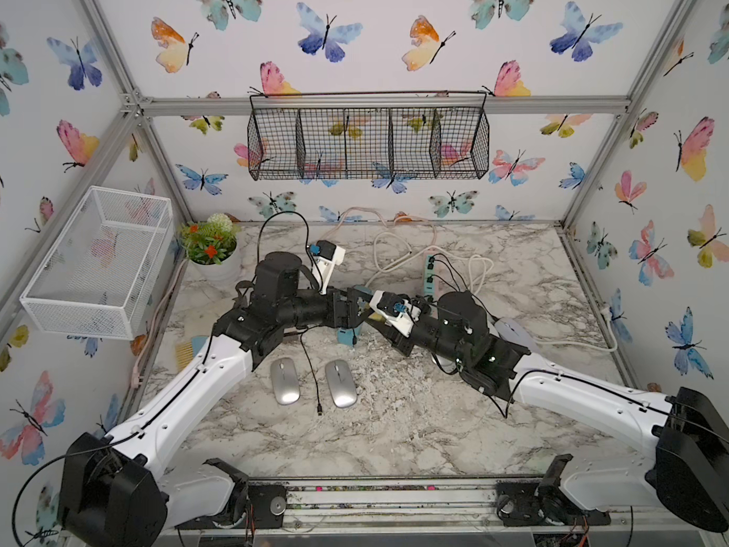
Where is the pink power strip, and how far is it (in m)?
(428, 259), 1.042 m
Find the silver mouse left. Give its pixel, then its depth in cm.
(284, 372), 90.9 cm
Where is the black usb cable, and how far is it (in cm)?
(320, 410), 87.2 cm
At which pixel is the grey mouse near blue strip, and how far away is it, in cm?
(342, 385), 88.9 cm
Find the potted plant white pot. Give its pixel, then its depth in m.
(204, 272), 1.025 m
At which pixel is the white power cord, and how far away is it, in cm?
(375, 236), 120.2 cm
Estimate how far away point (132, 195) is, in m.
0.77
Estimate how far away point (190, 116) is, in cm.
100.3
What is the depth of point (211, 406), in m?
0.50
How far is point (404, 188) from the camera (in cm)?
118.5
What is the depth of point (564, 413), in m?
0.53
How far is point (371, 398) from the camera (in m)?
0.89
